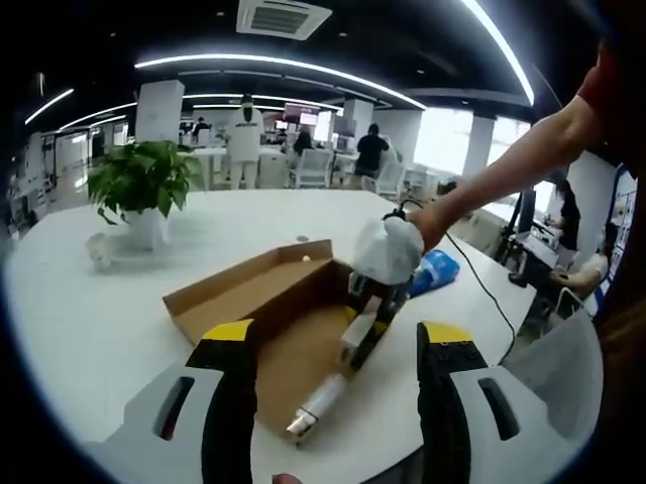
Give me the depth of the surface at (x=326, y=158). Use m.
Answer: About 3.072 metres.
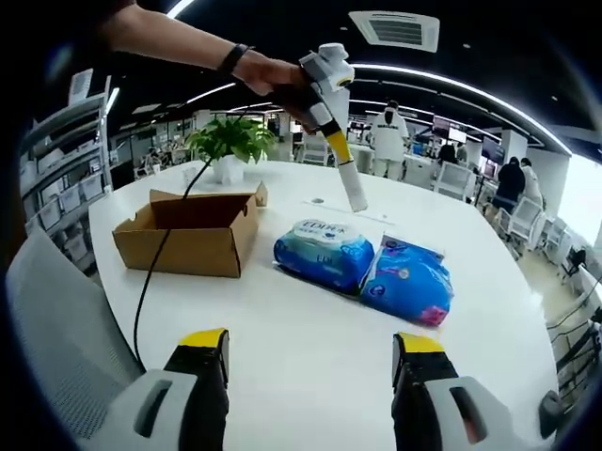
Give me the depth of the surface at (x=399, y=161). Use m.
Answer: About 2.435 metres.
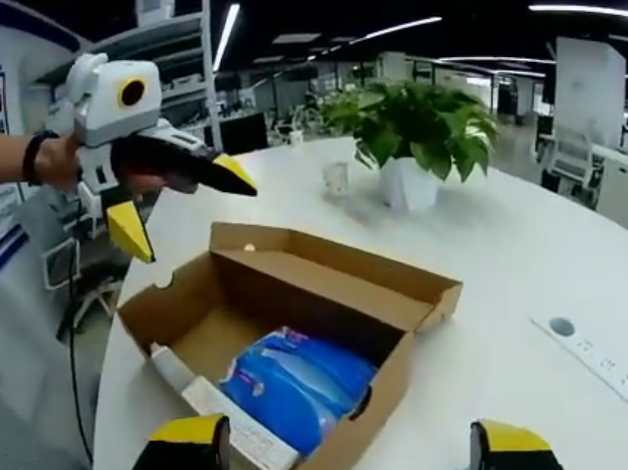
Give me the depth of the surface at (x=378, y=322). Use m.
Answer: About 0.249 metres.
